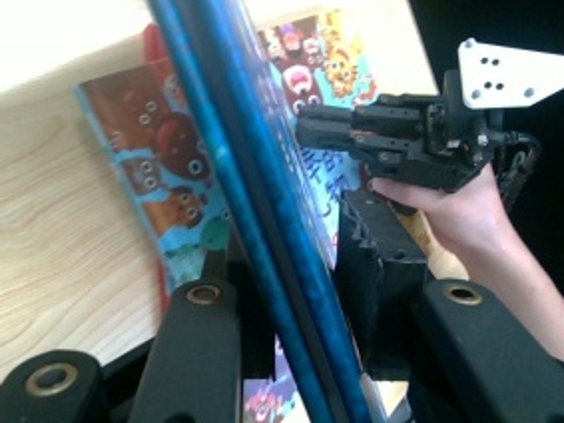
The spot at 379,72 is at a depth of 463 mm.
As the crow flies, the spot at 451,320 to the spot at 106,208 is 236 mm.
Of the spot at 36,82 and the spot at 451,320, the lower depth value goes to the spot at 451,320.
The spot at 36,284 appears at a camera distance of 231 mm.
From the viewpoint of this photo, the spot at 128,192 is 253 mm away.
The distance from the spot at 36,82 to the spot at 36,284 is 115 mm.
